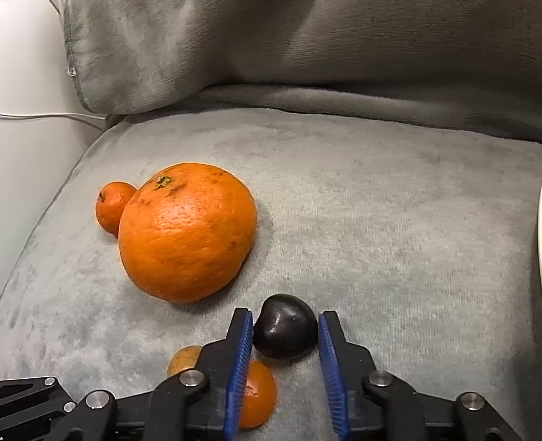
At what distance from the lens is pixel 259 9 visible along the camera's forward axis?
16.3 cm

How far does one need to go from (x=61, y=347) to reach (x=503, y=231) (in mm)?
290

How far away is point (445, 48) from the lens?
124mm

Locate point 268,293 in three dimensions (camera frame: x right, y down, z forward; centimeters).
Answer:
(-0.1, 3.5, 14.6)

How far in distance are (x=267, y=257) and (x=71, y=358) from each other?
16.3 centimetres

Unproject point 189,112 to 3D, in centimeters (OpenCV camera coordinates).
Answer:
(-8.1, -10.7, 28.9)

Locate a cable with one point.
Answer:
[55,115]

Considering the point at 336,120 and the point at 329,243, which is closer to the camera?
the point at 329,243

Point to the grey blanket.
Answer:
(380, 205)

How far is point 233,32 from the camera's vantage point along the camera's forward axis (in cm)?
18.4

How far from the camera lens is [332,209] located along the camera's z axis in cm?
15.8

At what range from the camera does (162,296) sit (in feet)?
0.462

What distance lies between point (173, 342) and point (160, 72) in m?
0.223

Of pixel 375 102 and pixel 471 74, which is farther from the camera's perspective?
pixel 375 102

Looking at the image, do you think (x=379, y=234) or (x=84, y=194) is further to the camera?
(x=84, y=194)

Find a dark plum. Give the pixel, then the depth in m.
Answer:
(285,334), 0.114 m

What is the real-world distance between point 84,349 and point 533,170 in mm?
297

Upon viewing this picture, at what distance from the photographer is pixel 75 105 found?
34.4 cm

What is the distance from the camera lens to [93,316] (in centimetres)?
18.7

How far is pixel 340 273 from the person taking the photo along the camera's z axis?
0.136m
